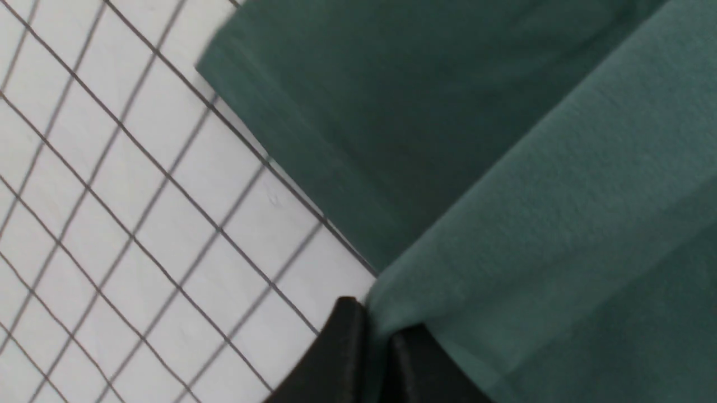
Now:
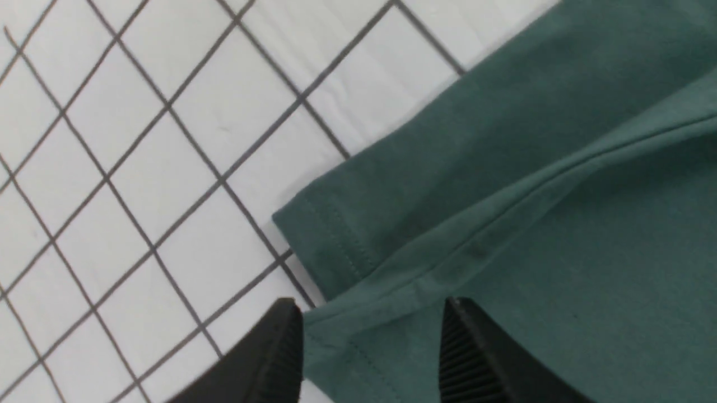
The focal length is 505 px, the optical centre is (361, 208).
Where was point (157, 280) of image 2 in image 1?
[125, 142]
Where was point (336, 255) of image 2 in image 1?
[244, 84]
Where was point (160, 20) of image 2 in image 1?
out of view
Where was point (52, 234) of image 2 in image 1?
[41, 128]
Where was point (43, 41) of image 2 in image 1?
out of view
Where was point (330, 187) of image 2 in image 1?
[230, 33]
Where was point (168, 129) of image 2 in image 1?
[109, 20]
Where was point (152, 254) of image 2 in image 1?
[117, 123]
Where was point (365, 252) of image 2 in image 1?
[263, 76]
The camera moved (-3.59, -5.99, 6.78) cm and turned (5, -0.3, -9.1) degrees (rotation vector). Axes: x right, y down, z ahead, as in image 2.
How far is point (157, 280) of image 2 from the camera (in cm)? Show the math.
Same point in image 1: (125, 142)
Lens distortion: small
With the camera's turn undone = (125, 142) rotated by (-5, 0.3, 9.1) degrees = (140, 151)
Shift in y = 151 − 280 = -129 px
Pixels from centre = 151 − 208 = -57 px
Depth = (focal length × move down − pixels from centre × move ahead) ÷ shift = (505 × (-5.99) − (-57) × 6.78) ÷ (-129) = (-3024.95 − (-386.46)) ÷ (-129) = -2638.49 ÷ (-129) = 20.5 cm
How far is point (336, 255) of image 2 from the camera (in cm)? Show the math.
Same point in image 1: (244, 84)
Lens distortion: small
With the camera's turn undone = (244, 84) rotated by (-5, 0.3, 9.1) degrees = (266, 114)
Shift in y = 114 − 255 = -141 px
Pixels from centre = 114 − 208 = -94 px
Depth = (focal length × move down − pixels from centre × move ahead) ÷ shift = (505 × (-5.99) − (-94) × 6.78) ÷ (-141) = (-3024.95 − (-637.32)) ÷ (-141) = -2387.63 ÷ (-141) = 16.9 cm
